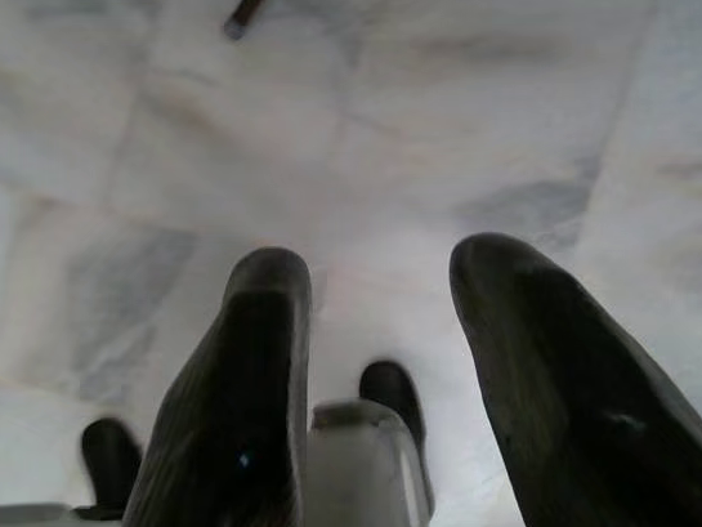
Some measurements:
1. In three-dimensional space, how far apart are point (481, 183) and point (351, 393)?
0.311 metres
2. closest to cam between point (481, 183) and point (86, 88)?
point (481, 183)
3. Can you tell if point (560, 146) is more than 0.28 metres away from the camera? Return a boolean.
true
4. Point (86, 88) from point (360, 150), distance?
0.439 metres
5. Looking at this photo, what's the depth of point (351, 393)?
0.653 metres
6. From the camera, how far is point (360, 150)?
0.683 metres
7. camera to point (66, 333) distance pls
0.683 metres
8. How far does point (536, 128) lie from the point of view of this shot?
0.669 metres
